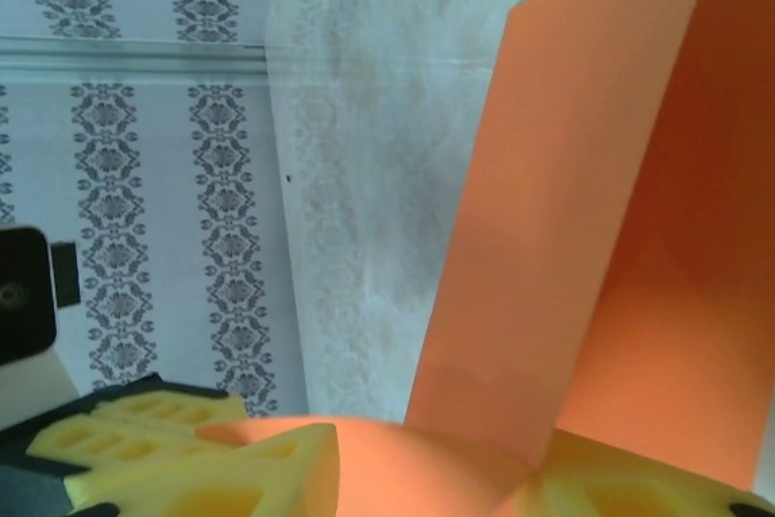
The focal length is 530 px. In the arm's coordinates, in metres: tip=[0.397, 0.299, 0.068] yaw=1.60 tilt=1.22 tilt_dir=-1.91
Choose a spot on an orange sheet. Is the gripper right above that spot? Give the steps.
Orange sheet: at (675, 369)
Spot straight below the gripper: (670, 398)
Offset right in the image ≈ 0.001 m
Offset up in the image ≈ 0.007 m
Image right, in the arm's axes = (cos(yaw), sin(yaw)) = (cos(1.60), sin(1.60)) = (-0.029, 1.000)
Image up, in the arm's axes = (-sin(yaw), cos(yaw)) = (-1.000, -0.029)
Move = offset right · image right + offset up · image up = 0.001 · (-0.029, 1.000) + 0.007 · (-1.000, -0.029) = (-0.007, 0.001) m
Goal = tip + move = (0.397, 0.299) + (-0.007, 0.001) = (0.390, 0.300) m
Length of the move = √((-0.007)² + 0.001²) = 0.007 m
Lined up (within 0.02 m)? 0.007 < 0.02, so yes
